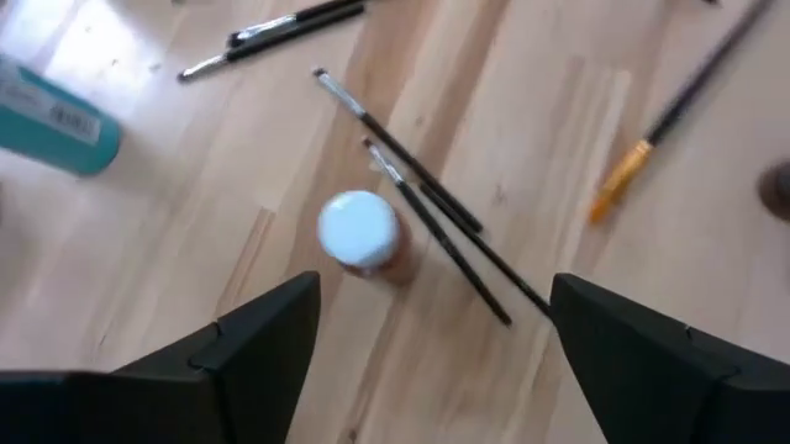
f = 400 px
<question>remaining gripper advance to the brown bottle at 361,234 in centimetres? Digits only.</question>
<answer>3.4</answer>
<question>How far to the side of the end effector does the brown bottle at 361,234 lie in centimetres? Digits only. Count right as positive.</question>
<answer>-2.3</answer>
